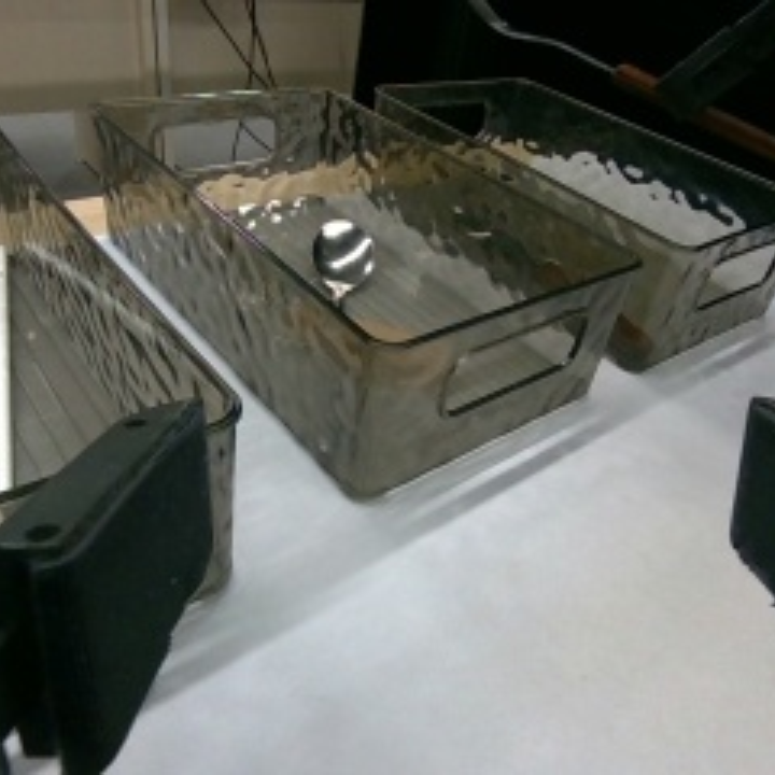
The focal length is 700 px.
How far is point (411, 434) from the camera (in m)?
0.268
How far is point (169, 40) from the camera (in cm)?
154.1
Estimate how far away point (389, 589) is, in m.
0.247
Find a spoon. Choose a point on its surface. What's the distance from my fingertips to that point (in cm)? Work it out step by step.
Where the fingertips would meet: at (479, 435), depth: about 11.4 cm
Spoon: at (340, 250), depth: about 39.4 cm
Forward = object depth - fingertip depth = 39.4 - 11.4 = 28.0 cm
Right of the fingertips: about -5.4 cm
Down from the fingertips: about -8.5 cm
Straight-line distance = sqrt(forward^2 + right^2 + down^2) = sqrt(28.0^2 + (-5.4)^2 + (-8.5)^2) = 29.8 cm
